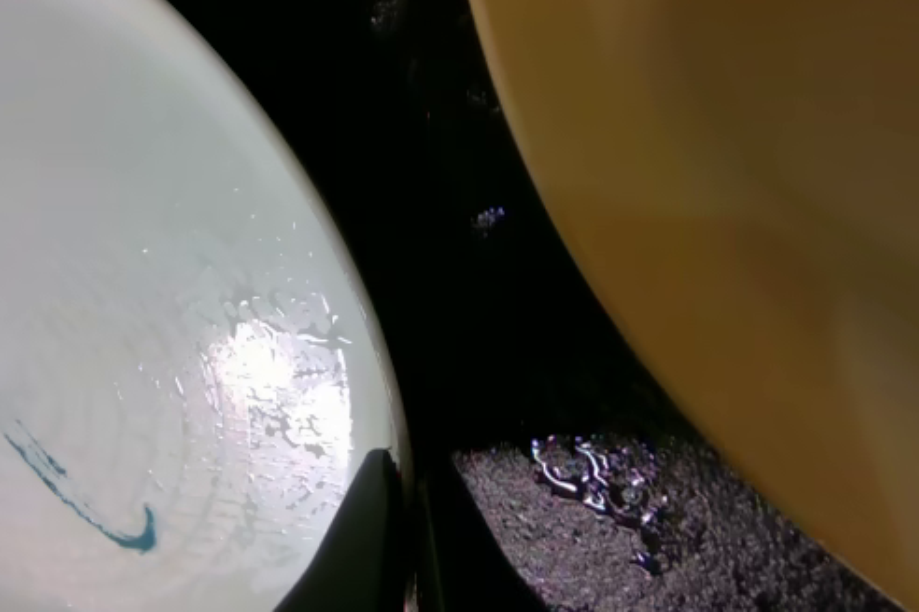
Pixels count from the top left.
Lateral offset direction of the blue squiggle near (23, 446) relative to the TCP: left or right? left
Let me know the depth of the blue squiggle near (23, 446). approx. 12.3 centimeters
